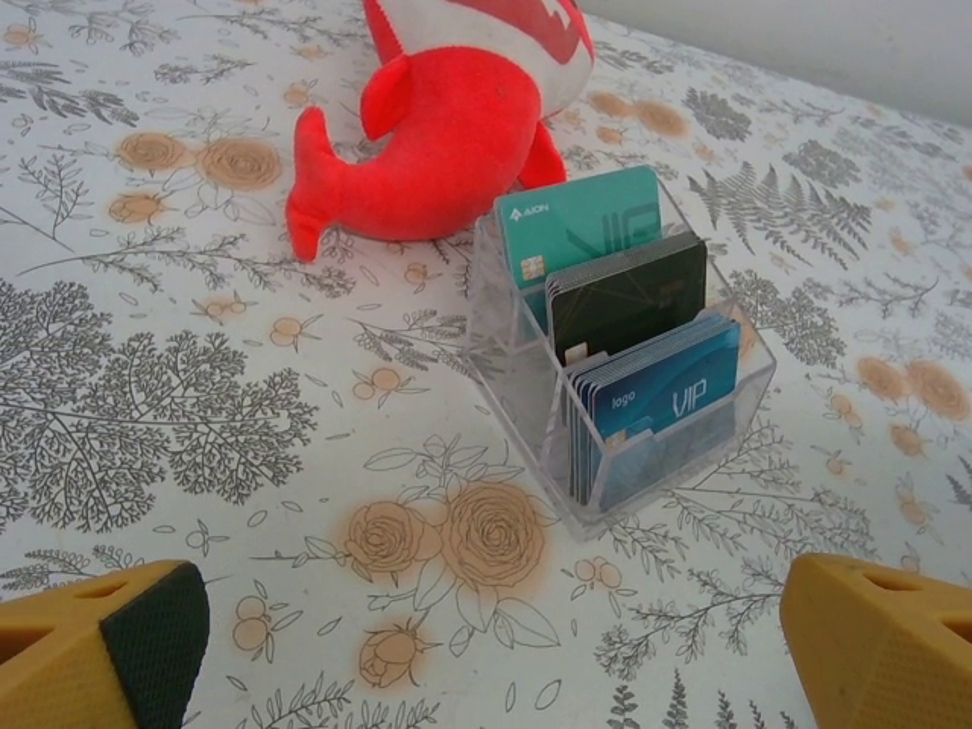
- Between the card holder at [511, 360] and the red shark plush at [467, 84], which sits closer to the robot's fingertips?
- The card holder
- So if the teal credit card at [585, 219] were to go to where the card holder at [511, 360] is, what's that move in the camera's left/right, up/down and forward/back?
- Left: 1.2 inches / down: 2.3 inches / back: 0.5 inches
